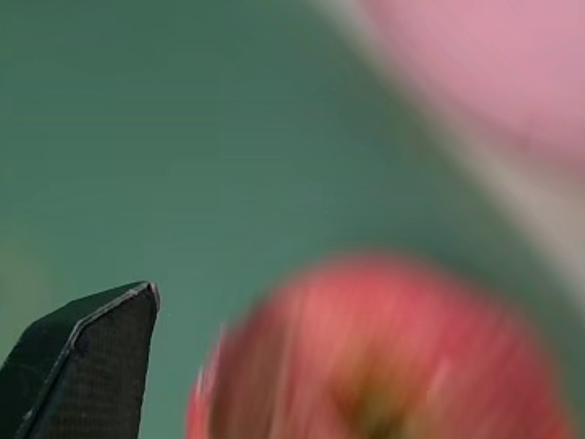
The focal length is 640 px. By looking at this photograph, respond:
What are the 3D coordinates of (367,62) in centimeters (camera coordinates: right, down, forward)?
(2.8, -5.8, 24.0)

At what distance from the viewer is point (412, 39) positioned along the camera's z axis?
241 mm

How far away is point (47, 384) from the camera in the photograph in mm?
65

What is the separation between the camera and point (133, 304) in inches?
3.50

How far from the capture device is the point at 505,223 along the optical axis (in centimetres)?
19.9

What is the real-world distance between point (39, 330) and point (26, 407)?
1.3 cm

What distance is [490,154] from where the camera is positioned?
213 mm

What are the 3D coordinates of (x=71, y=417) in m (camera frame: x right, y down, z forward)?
(-0.023, 0.021, 0.067)

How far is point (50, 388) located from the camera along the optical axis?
0.07 m

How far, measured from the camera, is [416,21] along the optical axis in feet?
0.80

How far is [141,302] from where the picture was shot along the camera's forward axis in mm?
92

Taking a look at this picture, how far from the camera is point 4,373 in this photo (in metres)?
0.07

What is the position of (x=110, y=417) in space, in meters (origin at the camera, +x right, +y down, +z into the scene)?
(-0.022, 0.024, 0.077)
